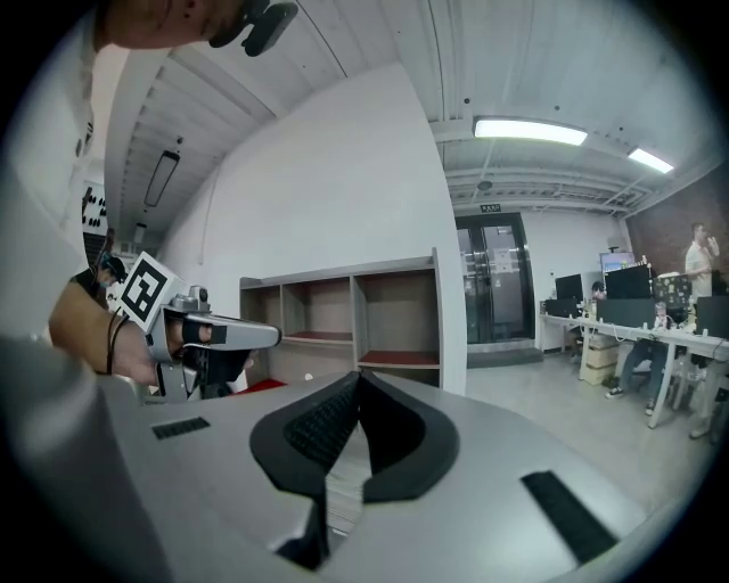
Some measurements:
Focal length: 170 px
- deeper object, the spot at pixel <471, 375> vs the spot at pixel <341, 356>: spot at pixel <471, 375>
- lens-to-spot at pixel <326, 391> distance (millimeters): 78
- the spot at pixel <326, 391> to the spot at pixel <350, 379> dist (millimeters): 22
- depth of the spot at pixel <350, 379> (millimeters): 96
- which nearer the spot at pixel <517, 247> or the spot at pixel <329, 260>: spot at pixel <329, 260>
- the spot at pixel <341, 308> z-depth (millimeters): 658
